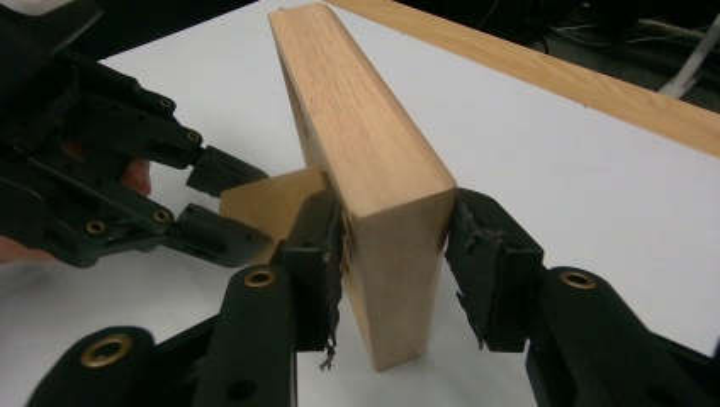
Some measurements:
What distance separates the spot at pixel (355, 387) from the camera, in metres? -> About 0.170 metres.
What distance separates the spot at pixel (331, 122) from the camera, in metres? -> About 0.100 metres.
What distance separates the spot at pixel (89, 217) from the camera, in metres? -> About 0.130 metres.
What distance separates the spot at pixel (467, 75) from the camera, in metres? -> About 0.339 metres.
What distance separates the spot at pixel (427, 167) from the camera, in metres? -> About 0.086 metres.
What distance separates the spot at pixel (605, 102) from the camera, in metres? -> About 0.337 metres.
